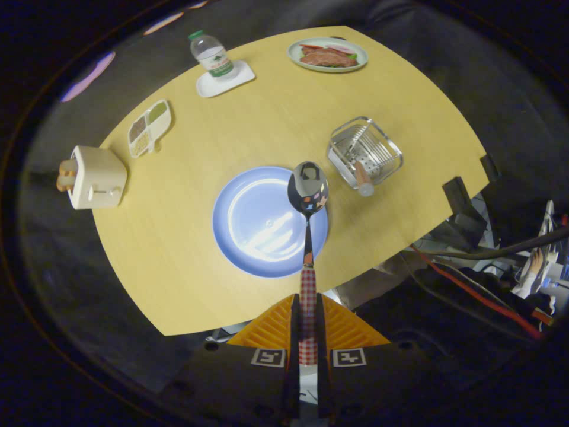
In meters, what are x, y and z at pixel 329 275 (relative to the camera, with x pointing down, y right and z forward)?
(0.128, 0.078, 0.326)

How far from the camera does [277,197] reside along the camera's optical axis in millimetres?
331

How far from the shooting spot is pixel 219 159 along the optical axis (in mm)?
350

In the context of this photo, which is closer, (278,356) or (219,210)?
(278,356)

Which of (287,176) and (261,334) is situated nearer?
(261,334)

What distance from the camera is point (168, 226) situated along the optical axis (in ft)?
1.19

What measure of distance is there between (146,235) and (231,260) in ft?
0.80

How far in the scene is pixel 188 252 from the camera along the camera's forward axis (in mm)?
357

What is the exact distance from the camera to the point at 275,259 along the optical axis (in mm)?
330

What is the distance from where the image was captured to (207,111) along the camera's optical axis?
0.36 meters

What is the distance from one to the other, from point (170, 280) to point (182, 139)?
1.175 feet

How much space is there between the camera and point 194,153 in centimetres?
35.7

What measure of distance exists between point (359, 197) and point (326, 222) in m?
0.08

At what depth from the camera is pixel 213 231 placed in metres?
0.32

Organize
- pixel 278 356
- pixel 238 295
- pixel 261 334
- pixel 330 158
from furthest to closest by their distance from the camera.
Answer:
pixel 238 295 > pixel 330 158 > pixel 261 334 > pixel 278 356

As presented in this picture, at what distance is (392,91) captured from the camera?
31.3cm

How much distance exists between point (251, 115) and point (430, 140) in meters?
0.39

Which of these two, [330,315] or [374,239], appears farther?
[374,239]

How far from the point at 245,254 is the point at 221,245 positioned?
4.6cm

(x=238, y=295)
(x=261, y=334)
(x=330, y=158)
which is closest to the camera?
(x=261, y=334)

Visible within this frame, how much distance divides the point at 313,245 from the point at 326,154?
0.18 m

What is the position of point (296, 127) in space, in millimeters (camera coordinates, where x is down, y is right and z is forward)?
(-187, 17, 336)

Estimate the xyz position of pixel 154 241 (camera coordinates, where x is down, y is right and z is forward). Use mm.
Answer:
(68, -302, 368)
